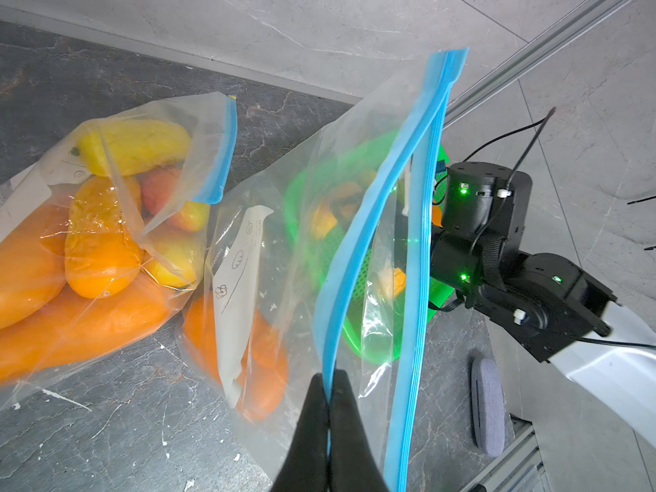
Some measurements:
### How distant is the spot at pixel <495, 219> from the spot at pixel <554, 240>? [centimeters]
Approximately 46.8 centimeters.

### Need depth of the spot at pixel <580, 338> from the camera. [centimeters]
Approximately 21.8 centimeters.

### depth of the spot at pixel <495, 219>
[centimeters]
Approximately 25.0 centimeters.

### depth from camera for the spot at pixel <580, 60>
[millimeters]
Approximately 517 millimeters.

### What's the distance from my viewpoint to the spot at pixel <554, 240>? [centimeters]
Approximately 58.2 centimeters.

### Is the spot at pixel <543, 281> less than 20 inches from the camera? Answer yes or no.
Yes.

